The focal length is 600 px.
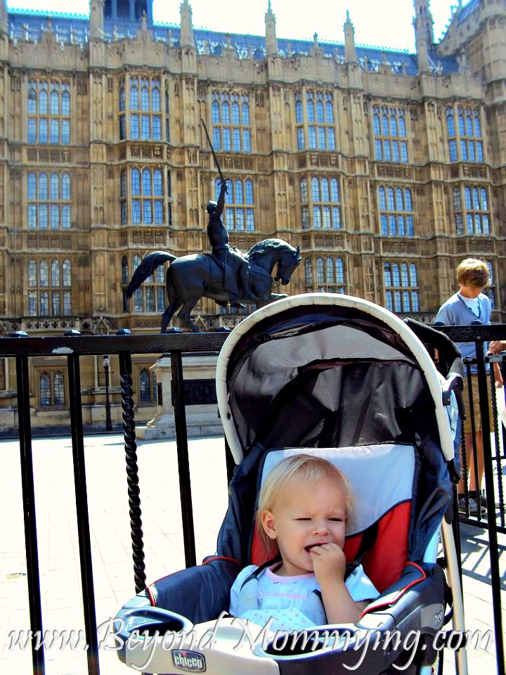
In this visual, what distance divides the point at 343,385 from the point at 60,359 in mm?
26757

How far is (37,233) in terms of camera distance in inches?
1126

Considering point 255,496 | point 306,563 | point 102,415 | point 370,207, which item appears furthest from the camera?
point 370,207

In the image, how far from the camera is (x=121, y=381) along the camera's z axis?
230 cm

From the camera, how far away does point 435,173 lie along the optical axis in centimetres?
3300

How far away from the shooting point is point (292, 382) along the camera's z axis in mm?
2543

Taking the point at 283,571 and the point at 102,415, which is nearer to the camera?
the point at 283,571

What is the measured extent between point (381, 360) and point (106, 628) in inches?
54.0

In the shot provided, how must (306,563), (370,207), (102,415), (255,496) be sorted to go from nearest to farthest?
(306,563) < (255,496) < (102,415) < (370,207)

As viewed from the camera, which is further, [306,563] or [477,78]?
[477,78]

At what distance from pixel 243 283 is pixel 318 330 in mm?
13966

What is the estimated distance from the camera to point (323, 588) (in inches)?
70.0

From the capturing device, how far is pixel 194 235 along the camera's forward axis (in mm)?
29406

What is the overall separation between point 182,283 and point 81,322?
1338 centimetres

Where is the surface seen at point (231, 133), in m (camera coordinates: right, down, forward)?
(-1.11, -10.49, 31.05)

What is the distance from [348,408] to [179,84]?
101 ft

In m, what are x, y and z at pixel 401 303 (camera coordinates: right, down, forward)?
(7.91, -1.81, 32.03)

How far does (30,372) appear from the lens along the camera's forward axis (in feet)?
89.0

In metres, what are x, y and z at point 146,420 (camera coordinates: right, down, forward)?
(-4.83, 3.78, 27.33)

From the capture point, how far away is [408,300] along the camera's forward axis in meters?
32.2

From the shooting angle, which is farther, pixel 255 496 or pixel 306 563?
pixel 255 496

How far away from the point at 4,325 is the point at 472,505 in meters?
25.5

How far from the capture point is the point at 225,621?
1.61 metres
